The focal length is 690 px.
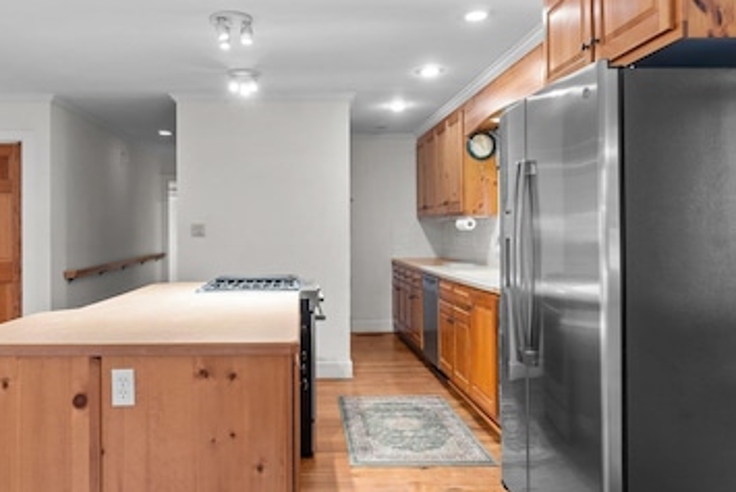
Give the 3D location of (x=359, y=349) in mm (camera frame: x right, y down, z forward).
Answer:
(-109, 1068, 7162)

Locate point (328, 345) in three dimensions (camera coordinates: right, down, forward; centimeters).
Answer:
(-35, 84, 584)

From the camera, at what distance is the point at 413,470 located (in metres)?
3.70

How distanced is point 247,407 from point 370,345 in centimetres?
532

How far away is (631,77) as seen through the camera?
2319 mm

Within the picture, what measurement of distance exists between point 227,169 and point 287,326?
3.63 m

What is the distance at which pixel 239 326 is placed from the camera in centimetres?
238

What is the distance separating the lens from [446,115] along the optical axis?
667 centimetres

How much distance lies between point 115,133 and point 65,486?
6234mm

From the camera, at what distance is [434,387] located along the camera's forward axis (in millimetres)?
5538

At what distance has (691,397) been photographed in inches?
93.1

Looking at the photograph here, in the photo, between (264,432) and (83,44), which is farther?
(83,44)

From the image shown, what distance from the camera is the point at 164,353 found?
2089 mm

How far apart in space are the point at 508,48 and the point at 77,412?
3576 millimetres

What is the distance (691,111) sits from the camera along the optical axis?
7.68 feet

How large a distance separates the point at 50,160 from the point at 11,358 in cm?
408

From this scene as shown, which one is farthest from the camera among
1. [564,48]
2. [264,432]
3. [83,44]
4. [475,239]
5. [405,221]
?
[405,221]

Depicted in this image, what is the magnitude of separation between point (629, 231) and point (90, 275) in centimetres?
557

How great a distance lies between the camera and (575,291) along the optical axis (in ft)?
8.28

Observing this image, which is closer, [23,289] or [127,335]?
[127,335]

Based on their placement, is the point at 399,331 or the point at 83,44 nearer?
the point at 83,44

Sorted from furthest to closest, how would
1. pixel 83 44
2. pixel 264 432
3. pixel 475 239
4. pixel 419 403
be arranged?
pixel 475 239
pixel 419 403
pixel 83 44
pixel 264 432

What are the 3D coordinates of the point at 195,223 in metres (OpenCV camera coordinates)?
(-1.47, -0.19, 5.72)
